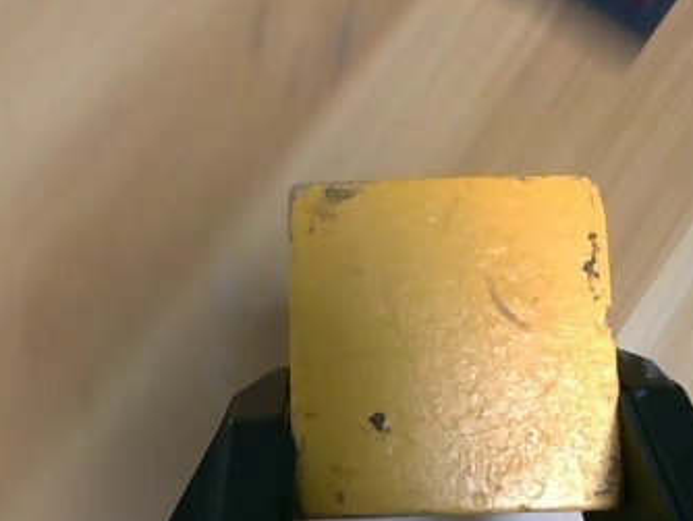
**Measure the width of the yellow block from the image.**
Roughly 1.6 inches

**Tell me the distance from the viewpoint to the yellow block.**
Roughly 4.0 inches

